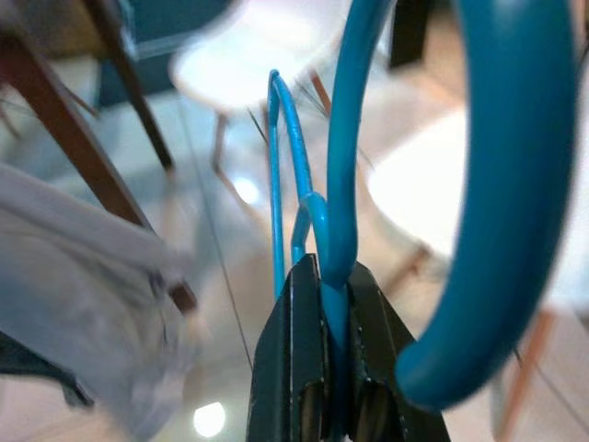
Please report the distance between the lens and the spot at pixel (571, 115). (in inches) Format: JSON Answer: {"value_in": 1.6}
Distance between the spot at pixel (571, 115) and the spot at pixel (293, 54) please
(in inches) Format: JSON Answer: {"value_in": 35.2}
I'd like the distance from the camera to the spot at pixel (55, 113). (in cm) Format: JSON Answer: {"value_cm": 51.7}
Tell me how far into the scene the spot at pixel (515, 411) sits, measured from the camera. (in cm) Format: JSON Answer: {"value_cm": 61.3}
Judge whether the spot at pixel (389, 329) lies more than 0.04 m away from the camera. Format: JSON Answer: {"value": true}
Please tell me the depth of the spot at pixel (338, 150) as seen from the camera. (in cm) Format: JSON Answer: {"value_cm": 7.0}
